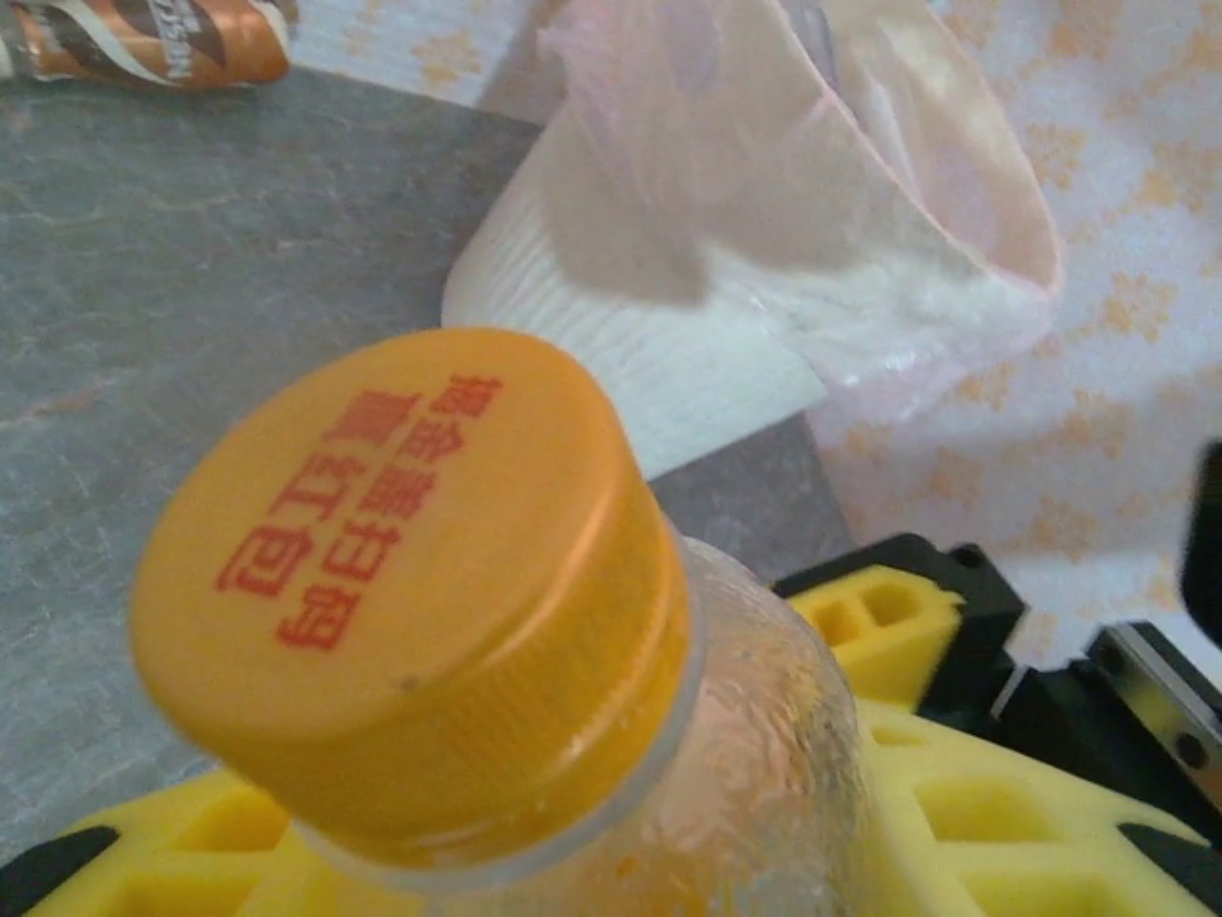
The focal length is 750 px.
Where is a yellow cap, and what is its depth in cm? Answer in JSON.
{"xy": [409, 602], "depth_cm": 4.7}
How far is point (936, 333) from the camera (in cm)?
34.6
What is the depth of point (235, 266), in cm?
43.6
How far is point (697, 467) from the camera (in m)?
0.620
